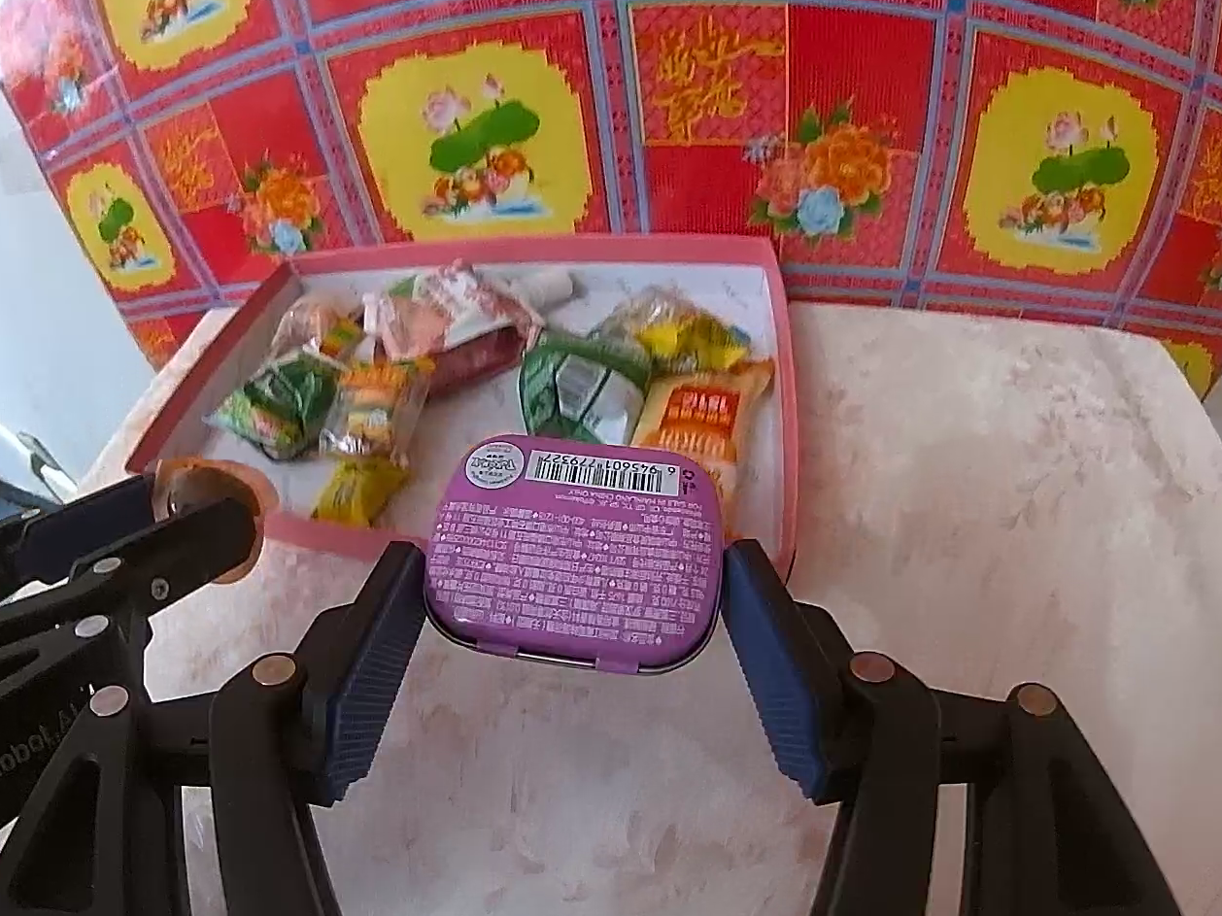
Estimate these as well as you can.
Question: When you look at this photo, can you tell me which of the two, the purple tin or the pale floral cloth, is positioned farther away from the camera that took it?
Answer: pale floral cloth

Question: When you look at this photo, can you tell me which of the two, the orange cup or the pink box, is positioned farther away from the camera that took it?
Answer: pink box

